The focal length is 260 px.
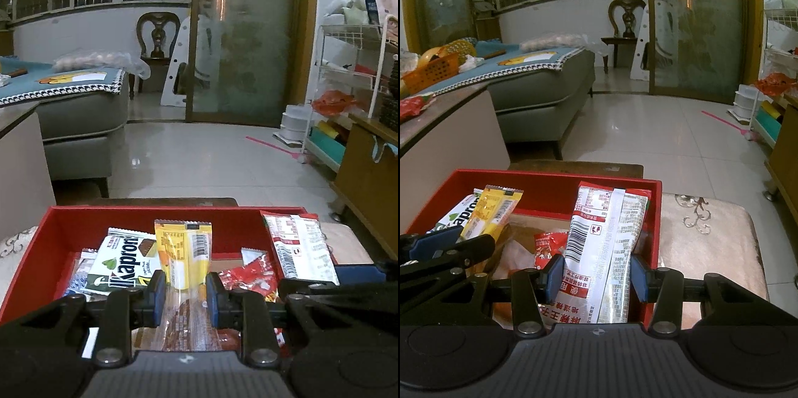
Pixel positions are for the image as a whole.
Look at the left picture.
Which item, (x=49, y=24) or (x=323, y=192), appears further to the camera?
(x=49, y=24)

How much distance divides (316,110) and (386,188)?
21.40 inches

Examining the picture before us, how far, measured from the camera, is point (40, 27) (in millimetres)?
2184

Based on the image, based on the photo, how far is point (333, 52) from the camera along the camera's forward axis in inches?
43.63

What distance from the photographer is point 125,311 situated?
0.261 ft

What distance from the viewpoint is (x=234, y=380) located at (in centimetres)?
4.9

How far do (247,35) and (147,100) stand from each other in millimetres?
1119

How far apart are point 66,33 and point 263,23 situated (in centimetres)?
219.7

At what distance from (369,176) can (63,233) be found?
2.592ft

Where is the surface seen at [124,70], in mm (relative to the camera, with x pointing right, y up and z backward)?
(-282, 505, -919)

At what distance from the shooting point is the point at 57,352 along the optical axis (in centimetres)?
5.2

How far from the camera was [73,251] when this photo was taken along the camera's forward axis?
276 mm

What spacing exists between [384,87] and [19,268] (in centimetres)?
106.0

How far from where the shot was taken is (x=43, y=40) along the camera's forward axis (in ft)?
7.446

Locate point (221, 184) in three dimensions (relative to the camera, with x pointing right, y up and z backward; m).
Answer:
(0.091, 0.057, -1.070)

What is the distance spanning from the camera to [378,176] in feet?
2.095

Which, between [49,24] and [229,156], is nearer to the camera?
[229,156]

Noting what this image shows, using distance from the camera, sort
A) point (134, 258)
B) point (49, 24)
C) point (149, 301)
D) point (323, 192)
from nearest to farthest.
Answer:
point (149, 301) → point (134, 258) → point (323, 192) → point (49, 24)

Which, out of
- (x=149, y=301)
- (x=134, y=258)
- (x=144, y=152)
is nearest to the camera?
(x=149, y=301)

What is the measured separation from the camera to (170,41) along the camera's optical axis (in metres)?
2.528

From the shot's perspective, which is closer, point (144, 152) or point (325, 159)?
point (325, 159)

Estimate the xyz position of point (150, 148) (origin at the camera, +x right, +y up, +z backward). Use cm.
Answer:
(-24.7, 25.9, -133.1)

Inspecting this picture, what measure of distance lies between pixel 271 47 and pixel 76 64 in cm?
131.1
